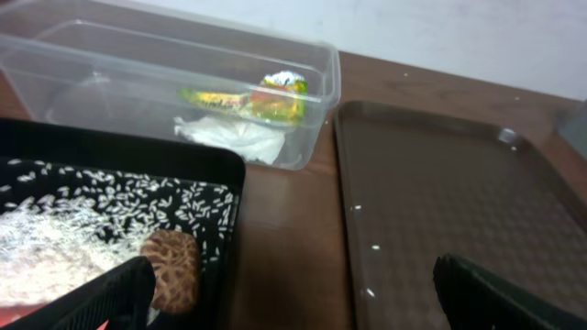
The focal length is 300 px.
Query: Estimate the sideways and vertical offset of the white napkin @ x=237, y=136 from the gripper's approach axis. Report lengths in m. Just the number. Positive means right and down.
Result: -0.06, 0.03
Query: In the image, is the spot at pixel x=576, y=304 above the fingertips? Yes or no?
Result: No.
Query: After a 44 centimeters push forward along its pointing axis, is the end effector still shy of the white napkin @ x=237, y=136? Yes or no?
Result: No.
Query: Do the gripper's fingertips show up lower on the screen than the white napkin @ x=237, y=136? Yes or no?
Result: Yes.
